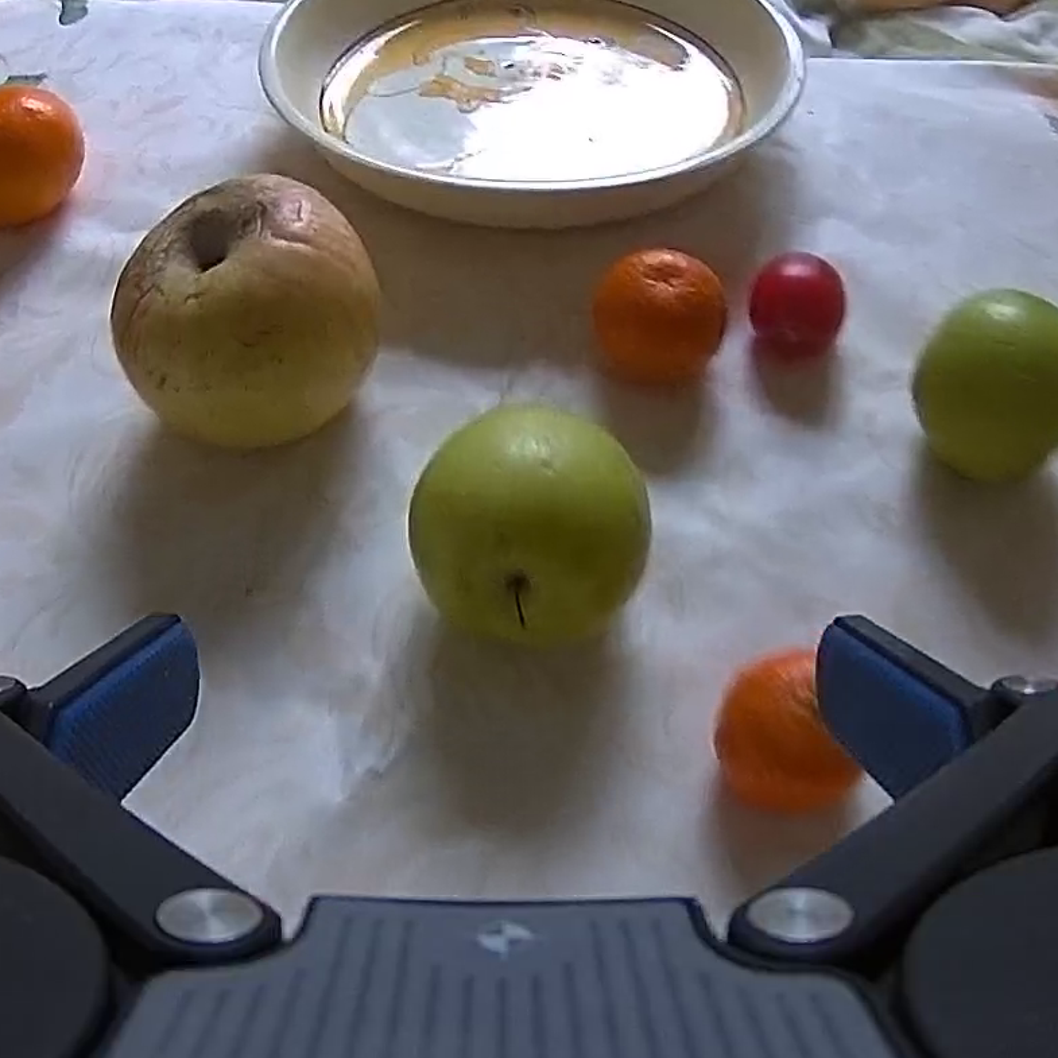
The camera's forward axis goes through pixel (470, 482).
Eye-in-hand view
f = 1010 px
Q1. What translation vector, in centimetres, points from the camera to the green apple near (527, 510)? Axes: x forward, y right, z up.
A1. [20.7, 0.6, -2.6]

